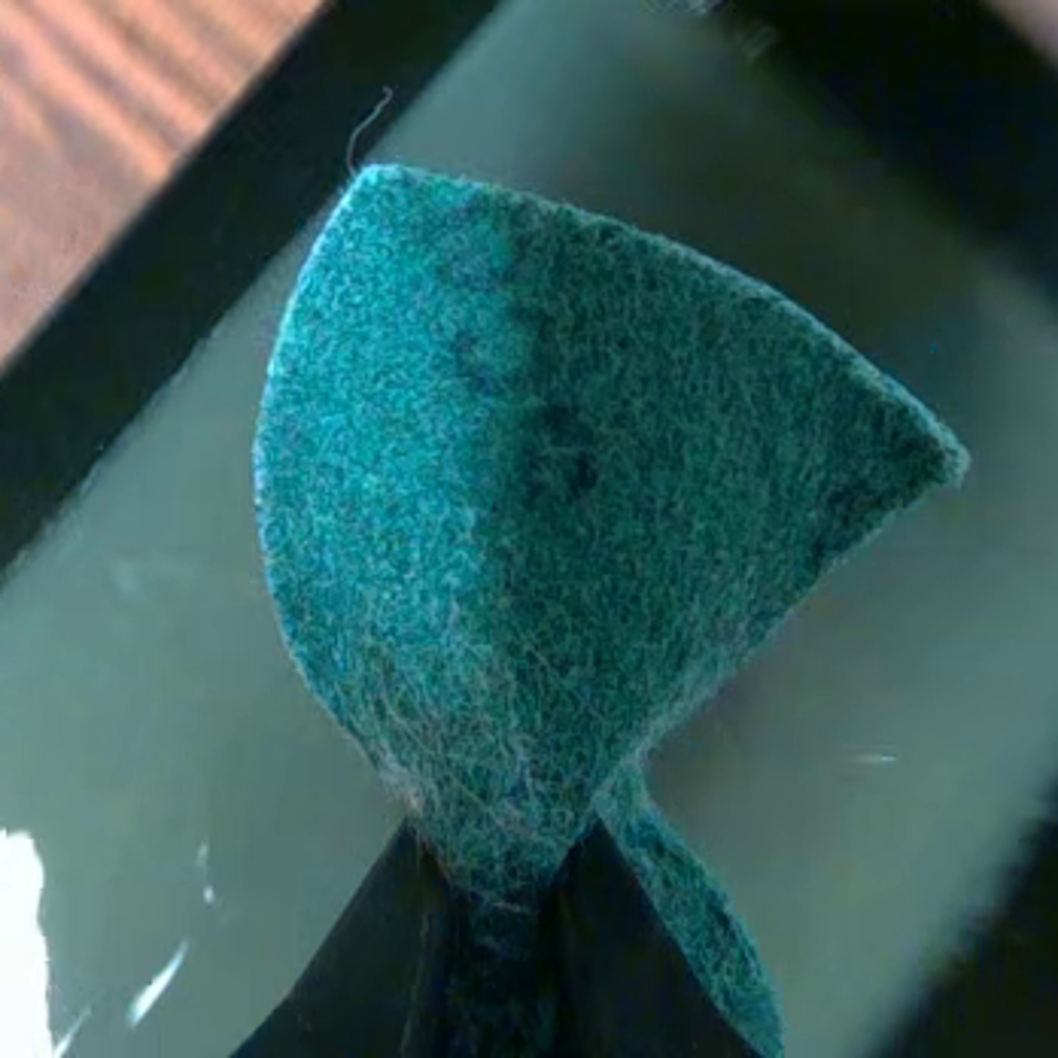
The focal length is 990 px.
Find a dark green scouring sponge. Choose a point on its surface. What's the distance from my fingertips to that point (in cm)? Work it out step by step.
Where the fingertips would meet: at (492, 862), depth ≈ 9.5 cm
Dark green scouring sponge: at (585, 448), depth ≈ 8.2 cm
Ahead = object depth − fingertip depth = 8.2 − 9.5 = -1.3 cm
Right of the fingertips ≈ 0.8 cm
Down from the fingertips ≈ -3.9 cm
Total distance = √(ahead² + right² + down²) = √((-1.3)² + 0.8² + (-3.9)²) = 4.2 cm
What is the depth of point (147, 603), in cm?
16.5
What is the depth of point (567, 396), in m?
0.083
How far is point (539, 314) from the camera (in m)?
0.084
